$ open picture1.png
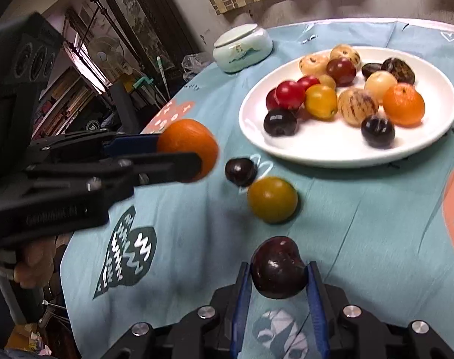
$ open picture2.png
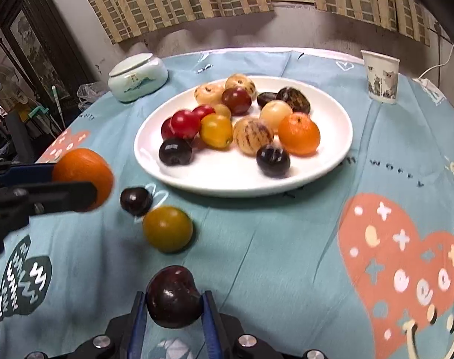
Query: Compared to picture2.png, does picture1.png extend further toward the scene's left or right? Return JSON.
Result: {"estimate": "left"}
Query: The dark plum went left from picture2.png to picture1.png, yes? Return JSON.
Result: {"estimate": "no"}
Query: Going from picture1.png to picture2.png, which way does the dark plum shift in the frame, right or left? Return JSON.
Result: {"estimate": "left"}
